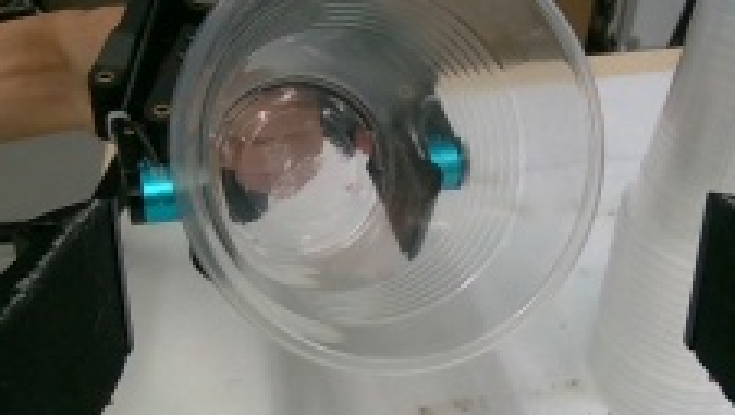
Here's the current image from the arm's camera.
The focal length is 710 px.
Question: How far back from the lens is pixel (142, 119), in cm?
Answer: 20.0

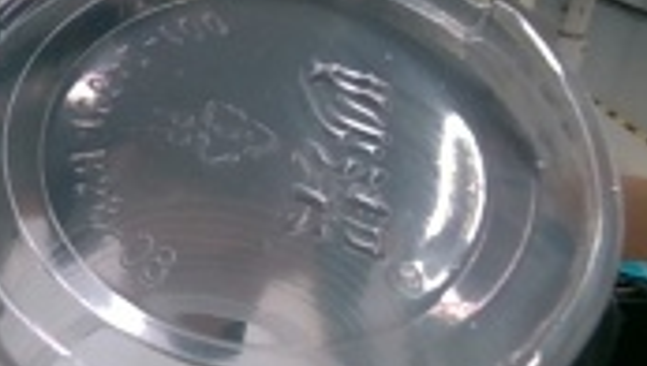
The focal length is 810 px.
Question: How far back from the lens is pixel (248, 356), in cm?
Answer: 7.3

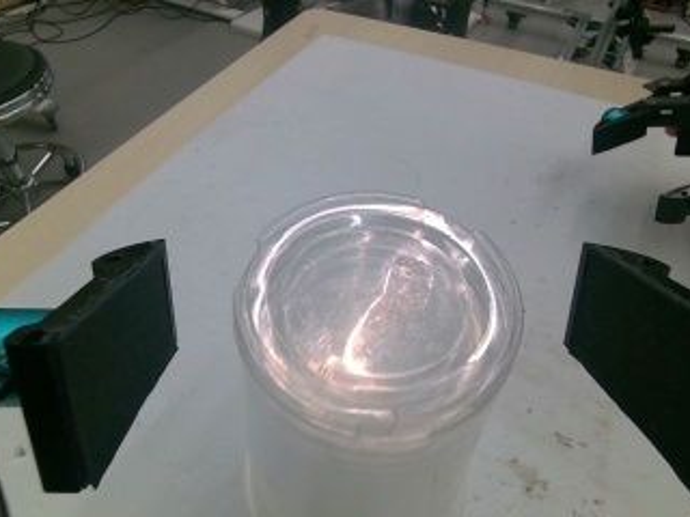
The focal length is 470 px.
Question: How far back from the lens is pixel (686, 194), in cm?
Answer: 27.9

